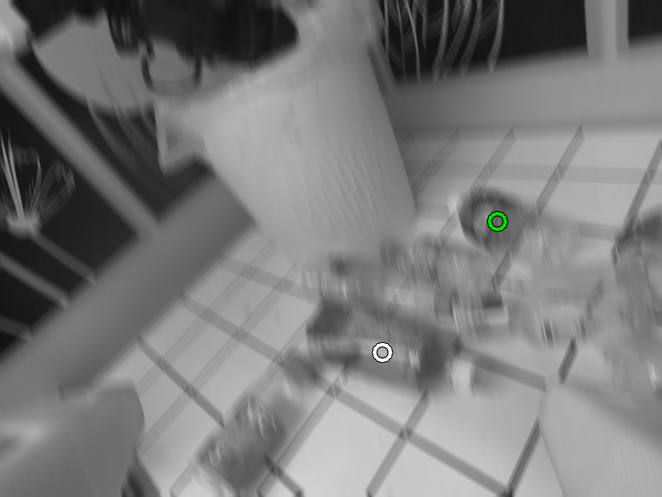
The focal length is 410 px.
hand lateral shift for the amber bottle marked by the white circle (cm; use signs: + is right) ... +4.6
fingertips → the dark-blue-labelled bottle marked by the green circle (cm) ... 41.7
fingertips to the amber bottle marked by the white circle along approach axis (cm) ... 23.8
